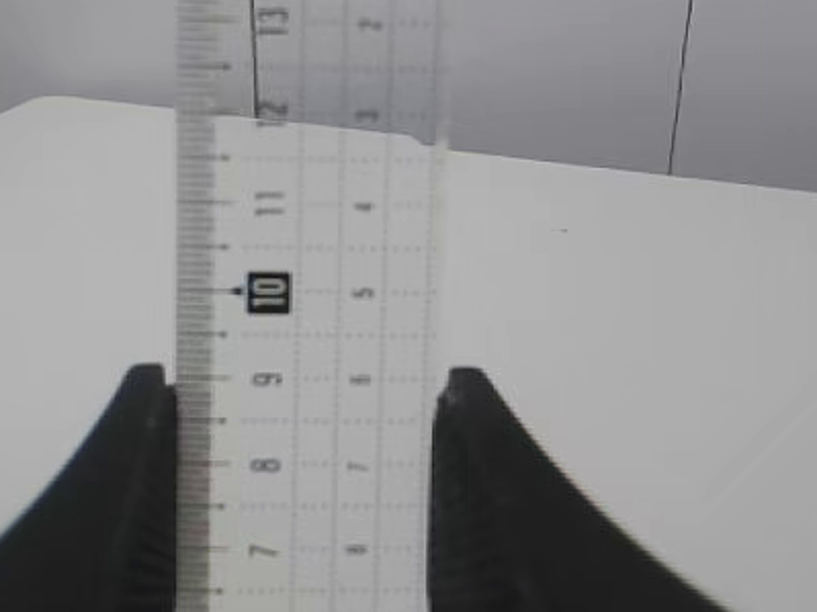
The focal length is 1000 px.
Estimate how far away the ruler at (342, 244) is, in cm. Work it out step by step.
Real span ≈ 2.9 cm
Opposite edges: (179, 243), (437, 245)
Span in the image = √((437 - 179)² + (245 - 243)²) = 258 px
Distance from the camera = focal length · real span / span in the image = 1000 · 2.9 / 258 = 11.2 cm
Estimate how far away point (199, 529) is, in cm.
11.3
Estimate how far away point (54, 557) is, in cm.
7.8
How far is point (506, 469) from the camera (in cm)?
9.1
